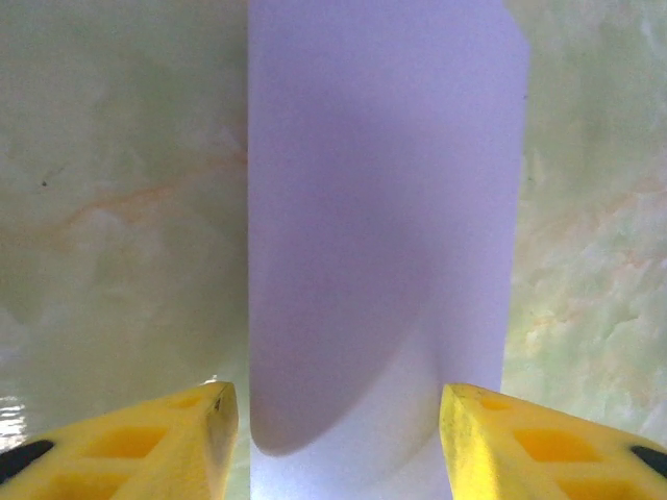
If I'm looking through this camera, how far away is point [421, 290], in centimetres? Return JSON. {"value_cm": 10.5}
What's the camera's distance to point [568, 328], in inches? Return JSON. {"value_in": 6.8}
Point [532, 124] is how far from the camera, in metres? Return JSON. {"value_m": 0.140}
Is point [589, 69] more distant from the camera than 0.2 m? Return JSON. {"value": false}
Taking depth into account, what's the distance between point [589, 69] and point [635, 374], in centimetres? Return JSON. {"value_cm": 15.4}
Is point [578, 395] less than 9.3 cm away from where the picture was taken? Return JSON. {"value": false}
